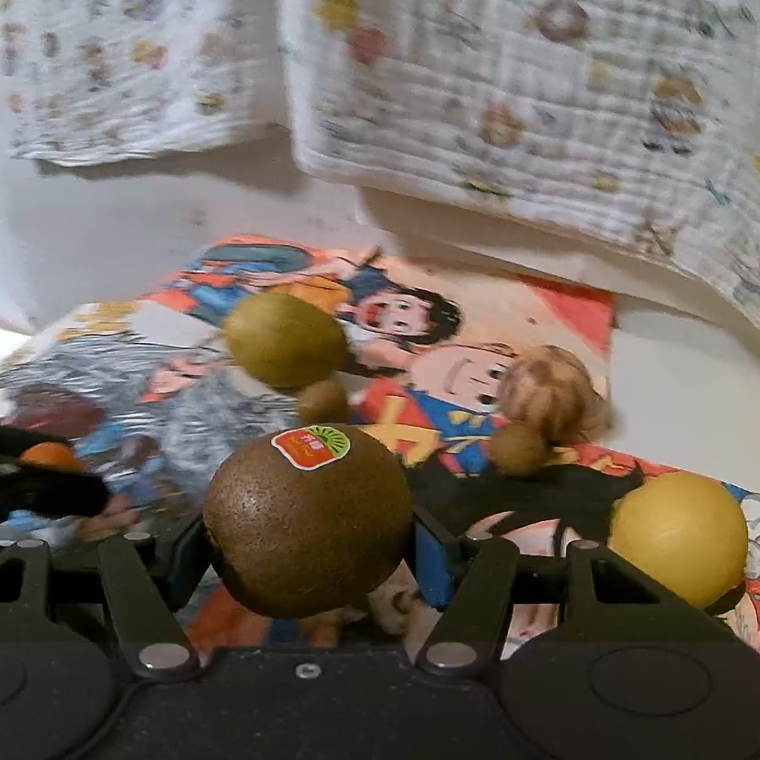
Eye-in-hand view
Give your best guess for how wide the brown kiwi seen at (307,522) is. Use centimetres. ~5.2 centimetres
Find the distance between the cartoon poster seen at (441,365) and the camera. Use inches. ~11.8 inches
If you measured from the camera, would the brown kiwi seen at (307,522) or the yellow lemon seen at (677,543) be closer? The brown kiwi
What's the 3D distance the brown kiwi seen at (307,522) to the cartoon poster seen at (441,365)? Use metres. ~0.213 metres
